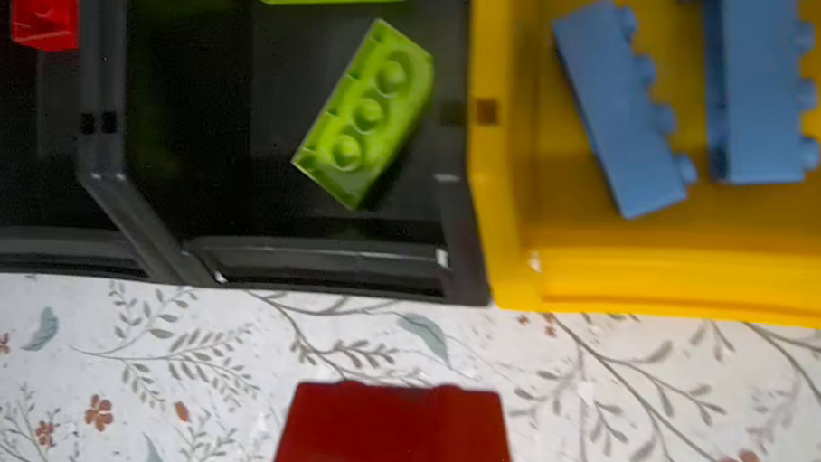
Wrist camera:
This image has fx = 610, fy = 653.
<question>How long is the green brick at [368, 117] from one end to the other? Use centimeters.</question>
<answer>About 6.3 centimeters.</answer>
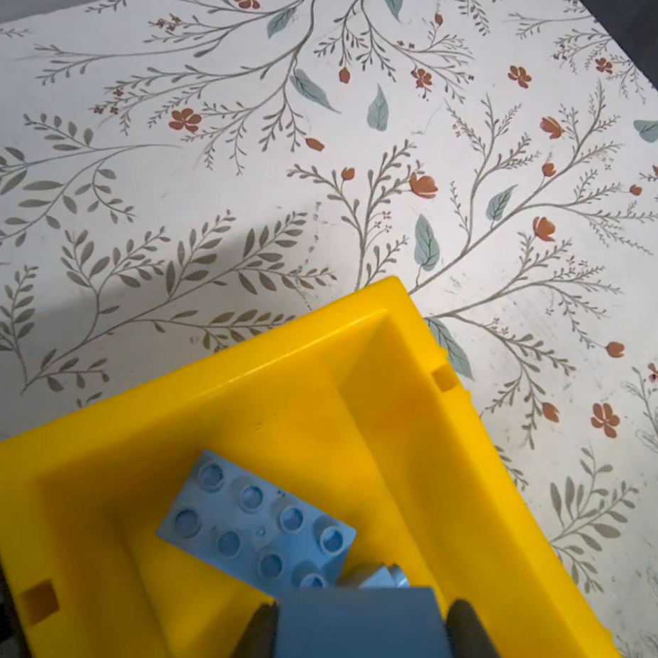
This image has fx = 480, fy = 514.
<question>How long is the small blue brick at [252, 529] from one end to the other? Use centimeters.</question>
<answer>About 6.0 centimeters.</answer>
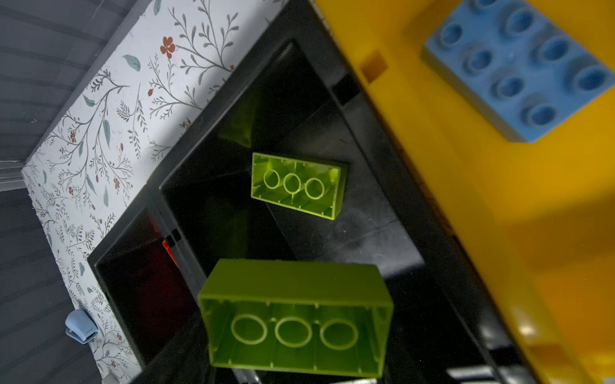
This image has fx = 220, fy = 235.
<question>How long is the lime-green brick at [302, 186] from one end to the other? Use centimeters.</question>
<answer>About 6.6 centimeters.</answer>
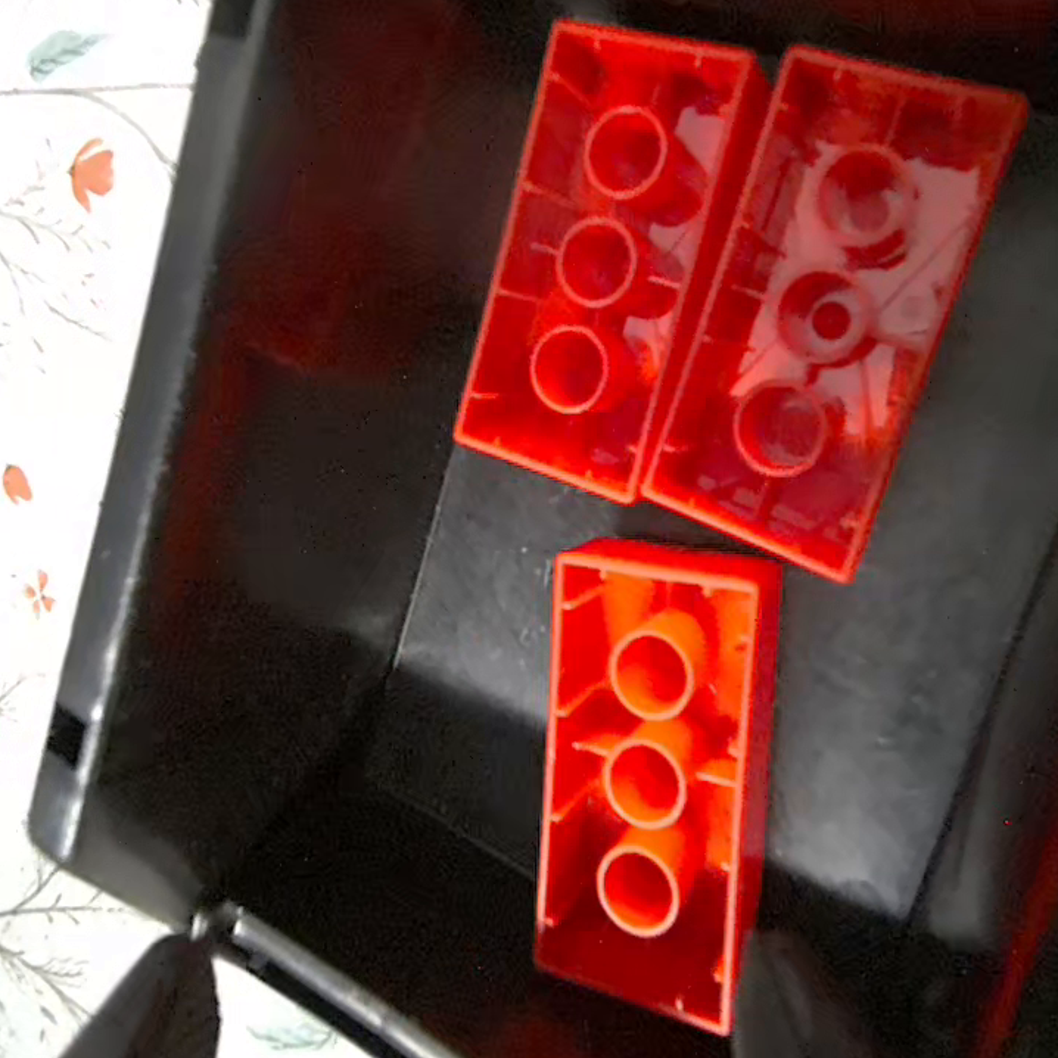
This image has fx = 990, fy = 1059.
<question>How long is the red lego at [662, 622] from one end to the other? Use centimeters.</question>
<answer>About 6.5 centimeters.</answer>
